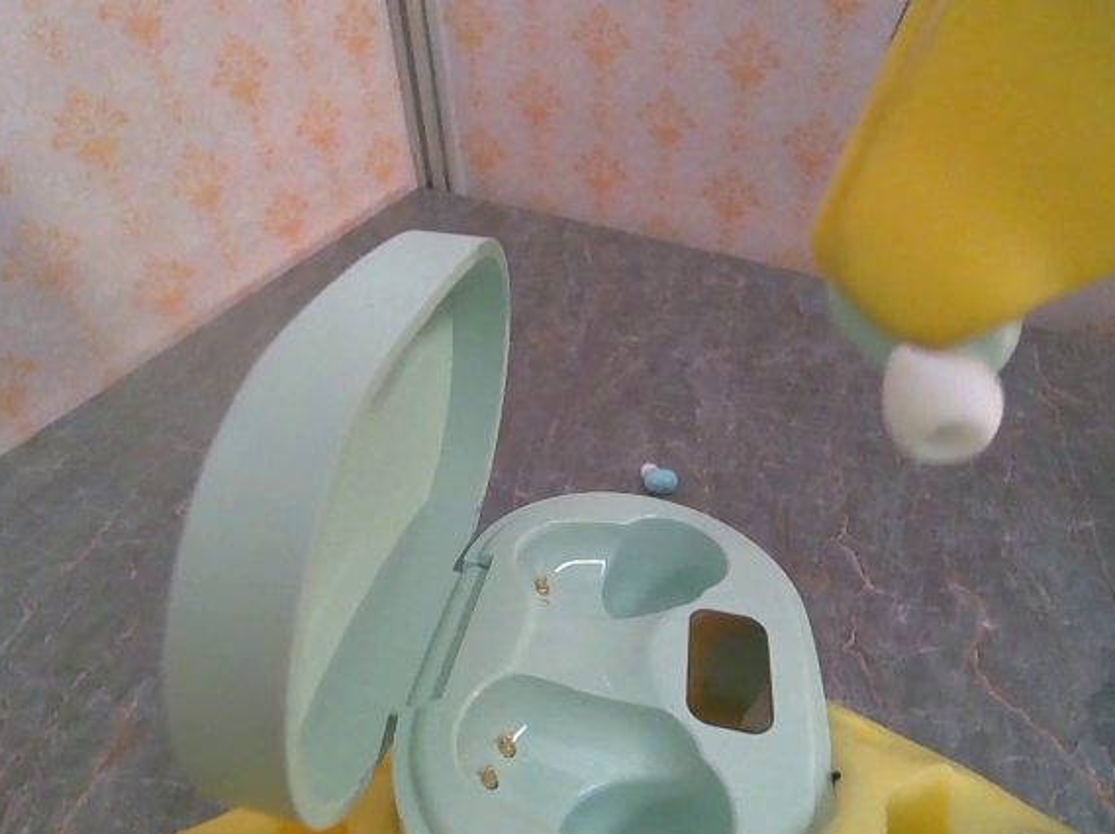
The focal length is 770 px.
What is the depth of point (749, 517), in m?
0.48
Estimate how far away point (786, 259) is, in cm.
75.7
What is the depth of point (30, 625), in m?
0.42
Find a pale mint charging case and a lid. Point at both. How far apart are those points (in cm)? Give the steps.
Pale mint charging case: at (584, 680), depth: about 7.3 cm
Lid: at (416, 390), depth: about 8.4 cm
Gap across the image: about 3.4 cm
Depth gap = 8.4 - 7.3 = 1.1 cm
Straight-line distance = sqrt(gap across the image^2 + depth gap^2) = sqrt(3.4^2 + 1.1^2) = 3.6 cm
